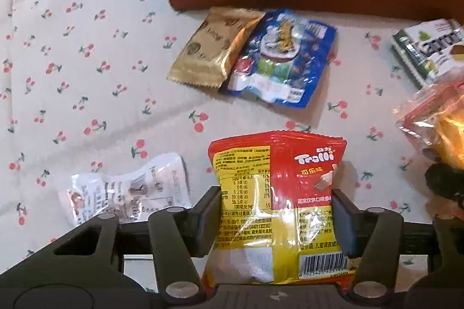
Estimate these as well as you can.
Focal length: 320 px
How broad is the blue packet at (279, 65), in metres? 0.060 meters
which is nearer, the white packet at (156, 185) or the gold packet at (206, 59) the white packet
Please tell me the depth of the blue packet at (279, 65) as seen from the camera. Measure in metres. 0.217 meters
